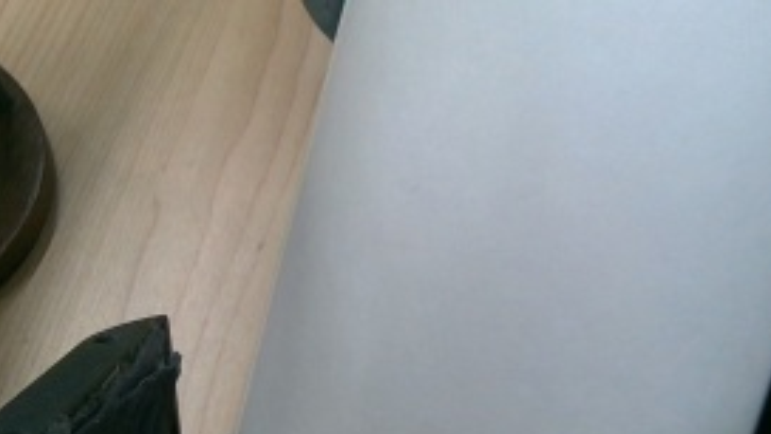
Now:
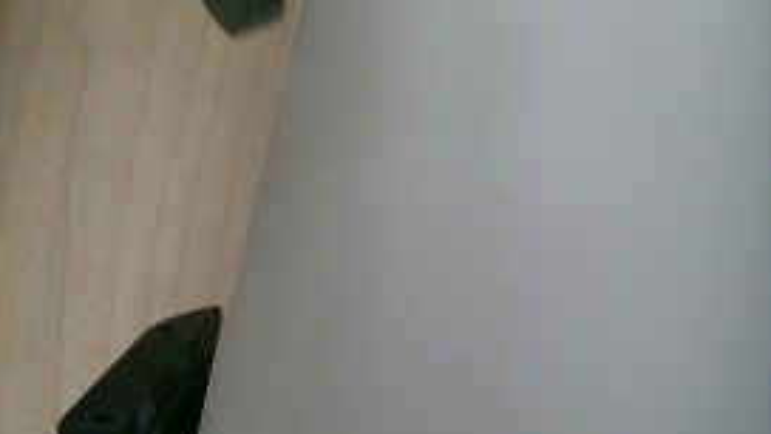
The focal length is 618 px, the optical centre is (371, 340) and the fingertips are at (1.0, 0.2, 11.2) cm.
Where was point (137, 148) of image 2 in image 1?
[187, 287]
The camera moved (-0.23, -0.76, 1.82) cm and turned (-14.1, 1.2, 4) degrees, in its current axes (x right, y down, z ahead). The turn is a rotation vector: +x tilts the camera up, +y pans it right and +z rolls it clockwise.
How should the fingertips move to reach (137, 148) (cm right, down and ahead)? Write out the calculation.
Same point in image 1: (187, 287)
Lens distortion: small
Corrected for the turn = (187, 287) rotated by (14.1, -1.2, -4) degrees = (154, 141)
Shift in x = 154 - 137 = 17 px
Pixels from centre = 154 - 371 = -217 px
Depth = (focal length * move right - pixels from centre * move ahead) / shift = (618 * (-0.23) - (-217) * 1.82) / 17 = (-142.14 - (-394.94)) / 17 = 252.8 / 17 = 14.9 cm
Right of the camera = (x - centre x) * depth / focal length = (137 - 371) * 14.9 / 618 = -5.6 cm
Down from the camera = (y - centre y) * depth / focal length = (148 - 340) * 14.9 / 618 = -4.6 cm
Offset = (right, down, depth) - fingertips = (-5.6, -4.6, 14.9) - (1.0, 0.2, 11.2) = (-6.6, -4.8, 3.7) cm
Would the fingertips close on that exact spot? no
